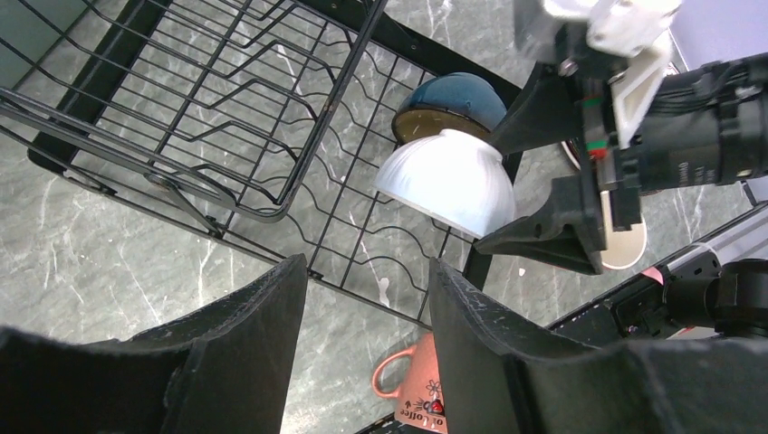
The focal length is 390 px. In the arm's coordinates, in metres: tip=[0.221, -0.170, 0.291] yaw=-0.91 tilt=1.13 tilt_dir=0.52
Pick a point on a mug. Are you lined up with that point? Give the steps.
Mug: pixel (417, 393)
Spot straight below the gripper: (305, 291)
Error right in the picture: about 0.105 m
Error up in the picture: about -0.096 m
Picture right, in the arm's axes = (cos(yaw), sin(yaw)) = (cos(-0.91), sin(-0.91)) = (0.614, -0.790)
Picture up, in the arm's axes = (-sin(yaw), cos(yaw)) = (0.790, 0.614)
Move = error right * picture right + error up * picture up = 0.105 * (0.614, -0.790) + (-0.096) * (0.790, 0.614) = (-0.011, -0.142) m
Target = tip + move = (0.221, -0.170) + (-0.011, -0.142) = (0.210, -0.312) m
Distance to move = sqrt((-0.011)^2 + (-0.142)^2) = 0.142 m
Lined up (within 0.02 m)? 0.142 >= 0.02, so no
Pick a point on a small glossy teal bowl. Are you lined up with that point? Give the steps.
Small glossy teal bowl: pixel (455, 103)
Spot straight below the gripper: (305, 291)
Error right in the picture: about 0.111 m
Error up in the picture: about 0.161 m
Picture right, in the arm's axes = (cos(yaw), sin(yaw)) = (cos(-0.91), sin(-0.91)) = (0.614, -0.790)
Picture up, in the arm's axes = (-sin(yaw), cos(yaw)) = (0.790, 0.614)
Move = error right * picture right + error up * picture up = 0.111 * (0.614, -0.790) + 0.161 * (0.790, 0.614) = (0.195, 0.011) m
Target = tip + move = (0.221, -0.170) + (0.195, 0.011) = (0.416, -0.159) m
Distance to move = sqrt(0.195^2 + 0.011^2) = 0.195 m
Lined up (within 0.02 m)? 0.195 >= 0.02, so no
